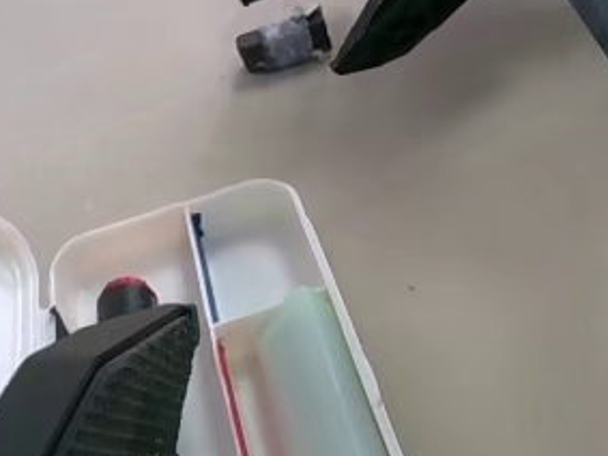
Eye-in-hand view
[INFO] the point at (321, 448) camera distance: 0.22 m
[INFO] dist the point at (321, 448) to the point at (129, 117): 0.21 m
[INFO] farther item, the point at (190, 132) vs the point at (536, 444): the point at (190, 132)
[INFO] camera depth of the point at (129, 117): 0.39 m
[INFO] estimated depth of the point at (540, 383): 0.23 m
